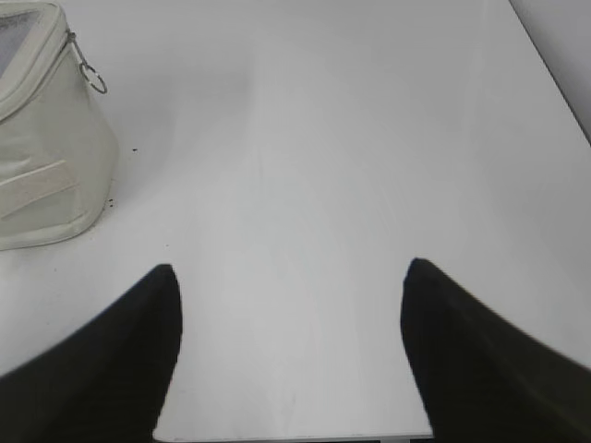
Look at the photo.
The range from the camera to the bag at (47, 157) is 0.320 m.
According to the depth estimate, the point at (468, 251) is 0.365 m from the camera.
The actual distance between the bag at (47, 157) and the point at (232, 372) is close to 0.198 m.
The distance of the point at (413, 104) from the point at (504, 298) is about 0.219 m.
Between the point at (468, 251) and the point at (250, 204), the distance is 0.186 m.
